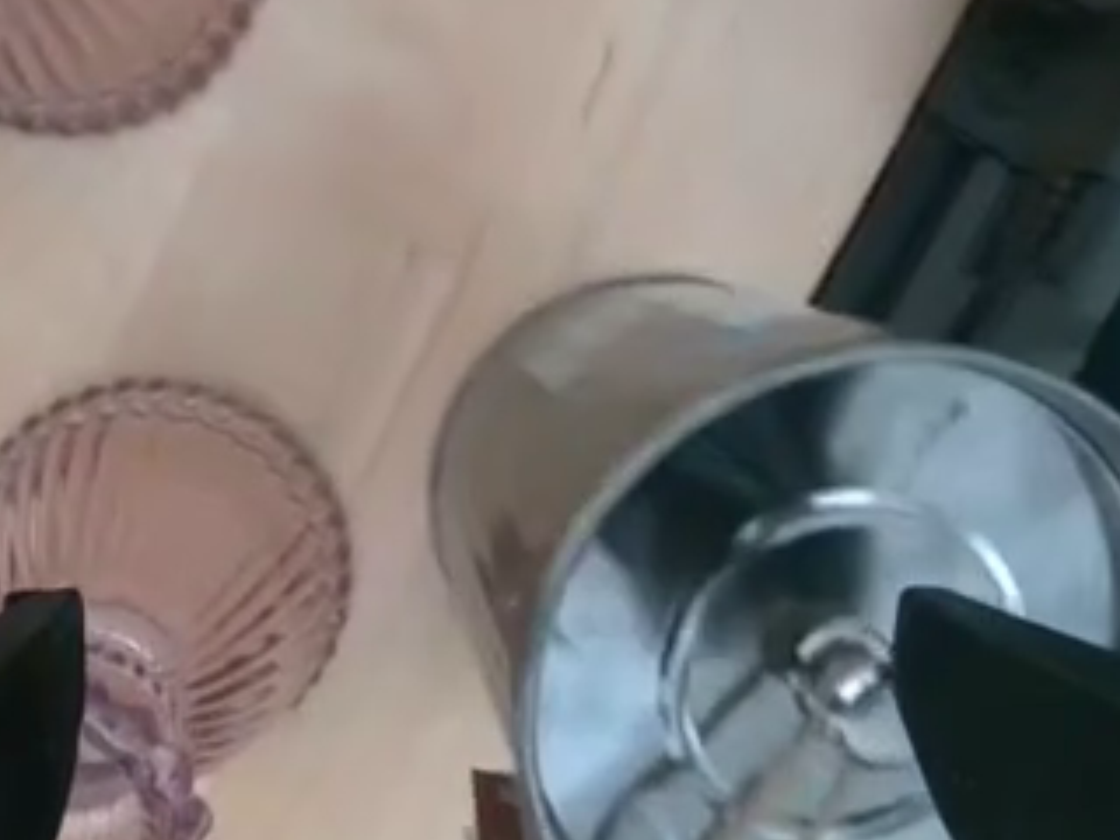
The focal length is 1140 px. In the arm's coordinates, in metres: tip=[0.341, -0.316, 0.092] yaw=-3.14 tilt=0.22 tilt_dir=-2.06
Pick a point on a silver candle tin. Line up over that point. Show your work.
Silver candle tin: pixel (813, 635)
Spot straight below the gripper: (501, 642)
Gap right in the image ≈ 0.037 m
Gap up in the image ≈ -0.003 m
Image right, in the arm's axes = (cos(yaw), sin(yaw)) = (cos(-3.14), sin(-3.14)) = (-1.000, -0.002)
Image up, in the arm's axes = (-sin(yaw), cos(yaw)) = (0.002, -1.000)
Move = gap right × image right + gap up × image up = 0.037 × (-1.000, -0.002) + (-0.003) × (0.002, -1.000) = (-0.037, 0.003) m
Target = tip + move = (0.341, -0.316) + (-0.037, 0.003) = (0.304, -0.313) m
Length of the move = √((-0.037)² + 0.003²) = 0.037 m
Already lined up (within 0.02 m)? 0.037 ≥ 0.02, so no
